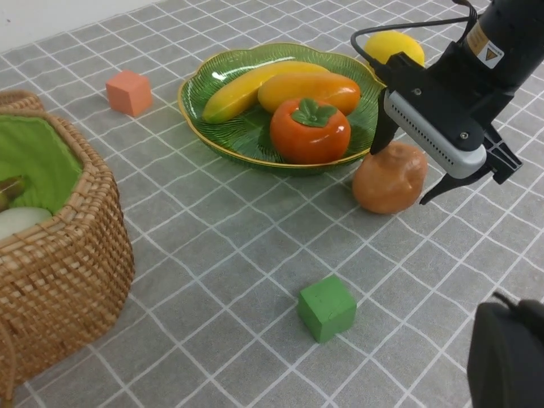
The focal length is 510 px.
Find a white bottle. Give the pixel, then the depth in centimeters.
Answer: Not in frame
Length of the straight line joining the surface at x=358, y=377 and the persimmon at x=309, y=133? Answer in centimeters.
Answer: 24.0
